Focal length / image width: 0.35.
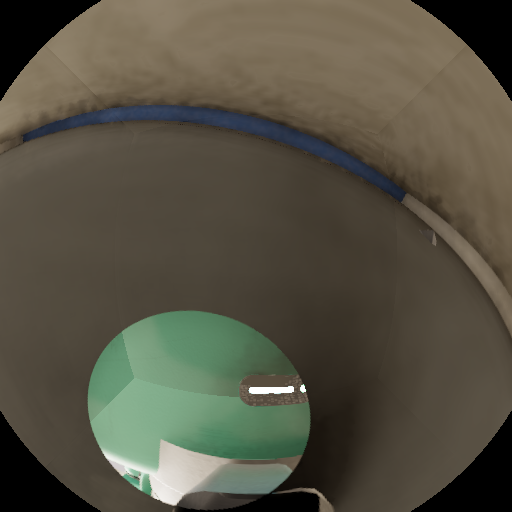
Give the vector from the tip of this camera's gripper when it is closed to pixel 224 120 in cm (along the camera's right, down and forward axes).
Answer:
(-20.8, -86.7, 80.9)

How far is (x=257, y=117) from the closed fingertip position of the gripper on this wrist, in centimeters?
114.8

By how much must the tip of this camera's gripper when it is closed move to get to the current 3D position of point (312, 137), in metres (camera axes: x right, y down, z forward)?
(0.394, -0.789, 0.881)

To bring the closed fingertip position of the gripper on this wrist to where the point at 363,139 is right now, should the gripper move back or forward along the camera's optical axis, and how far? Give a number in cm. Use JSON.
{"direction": "forward", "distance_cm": 22.9}

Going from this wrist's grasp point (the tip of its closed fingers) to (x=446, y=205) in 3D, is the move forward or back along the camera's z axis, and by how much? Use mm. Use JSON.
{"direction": "forward", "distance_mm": 231}

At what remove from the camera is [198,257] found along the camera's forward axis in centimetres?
2.4

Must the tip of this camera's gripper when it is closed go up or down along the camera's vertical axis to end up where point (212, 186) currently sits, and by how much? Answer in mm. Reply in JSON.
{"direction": "down", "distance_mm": 17}

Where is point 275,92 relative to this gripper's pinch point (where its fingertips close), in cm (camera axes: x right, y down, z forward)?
(4.2, -30.4, 12.2)

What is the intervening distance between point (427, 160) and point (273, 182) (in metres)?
0.36

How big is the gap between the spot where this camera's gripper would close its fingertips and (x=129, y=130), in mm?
211

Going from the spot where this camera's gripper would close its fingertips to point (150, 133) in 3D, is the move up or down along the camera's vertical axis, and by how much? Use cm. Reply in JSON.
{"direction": "up", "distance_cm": 9.1}

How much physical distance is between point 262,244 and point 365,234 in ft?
0.14

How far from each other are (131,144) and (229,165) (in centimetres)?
7.2

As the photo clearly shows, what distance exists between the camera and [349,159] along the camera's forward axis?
1.10 meters

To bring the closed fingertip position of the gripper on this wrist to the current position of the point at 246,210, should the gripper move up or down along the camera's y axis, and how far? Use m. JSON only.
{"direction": "down", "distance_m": 0.025}

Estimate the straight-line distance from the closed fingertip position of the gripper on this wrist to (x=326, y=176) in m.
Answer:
0.08

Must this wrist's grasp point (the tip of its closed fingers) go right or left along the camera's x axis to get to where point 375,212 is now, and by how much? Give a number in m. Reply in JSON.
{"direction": "right", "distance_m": 0.081}

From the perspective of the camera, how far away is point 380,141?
0.949 ft

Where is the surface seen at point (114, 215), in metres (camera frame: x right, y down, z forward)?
(-0.026, -0.007, 0.025)

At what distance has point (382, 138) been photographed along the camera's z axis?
0.26 m
